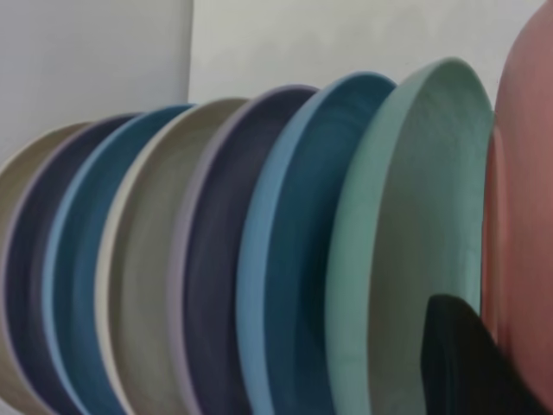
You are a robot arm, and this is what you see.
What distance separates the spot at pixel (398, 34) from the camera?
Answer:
Roughly 380 millimetres.
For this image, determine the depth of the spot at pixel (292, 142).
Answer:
Roughly 211 millimetres.
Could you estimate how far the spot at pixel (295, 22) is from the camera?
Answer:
Roughly 455 millimetres.
